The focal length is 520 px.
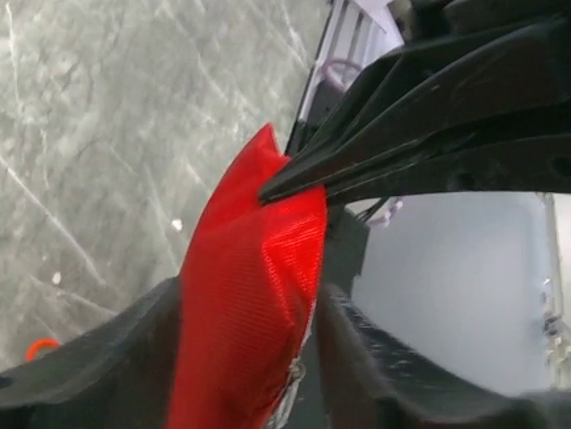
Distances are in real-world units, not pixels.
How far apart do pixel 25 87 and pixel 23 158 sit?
0.191ft

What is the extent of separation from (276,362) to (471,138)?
92 millimetres

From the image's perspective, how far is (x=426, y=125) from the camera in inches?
6.56

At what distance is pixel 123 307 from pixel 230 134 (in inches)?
7.93

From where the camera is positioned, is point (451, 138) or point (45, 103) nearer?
point (451, 138)

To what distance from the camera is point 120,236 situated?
374 mm

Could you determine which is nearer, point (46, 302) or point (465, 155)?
point (465, 155)

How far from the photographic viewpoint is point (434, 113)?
6.43 inches

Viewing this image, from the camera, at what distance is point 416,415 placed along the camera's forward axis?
0.185 ft

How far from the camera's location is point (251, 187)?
219 mm

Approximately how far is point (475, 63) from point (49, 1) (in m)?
0.38

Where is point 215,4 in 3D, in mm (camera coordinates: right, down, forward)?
(-74, -219, 543)

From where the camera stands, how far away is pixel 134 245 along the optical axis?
0.38 meters

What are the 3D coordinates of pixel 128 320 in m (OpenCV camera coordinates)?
(-0.034, 0.023, 0.109)

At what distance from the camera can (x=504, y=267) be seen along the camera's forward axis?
75.7 centimetres

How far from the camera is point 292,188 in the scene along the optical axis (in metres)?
0.20

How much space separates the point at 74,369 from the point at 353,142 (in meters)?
0.13

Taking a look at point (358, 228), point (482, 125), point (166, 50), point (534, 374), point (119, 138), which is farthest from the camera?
point (534, 374)

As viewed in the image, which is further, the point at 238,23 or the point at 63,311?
the point at 238,23

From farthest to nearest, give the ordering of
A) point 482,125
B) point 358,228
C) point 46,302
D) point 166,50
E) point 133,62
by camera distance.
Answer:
1. point 358,228
2. point 166,50
3. point 133,62
4. point 46,302
5. point 482,125

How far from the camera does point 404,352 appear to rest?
0.09 m

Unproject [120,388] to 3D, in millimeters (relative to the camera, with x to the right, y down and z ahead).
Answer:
(-29, 31, 90)

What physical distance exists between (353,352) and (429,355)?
50.8 cm
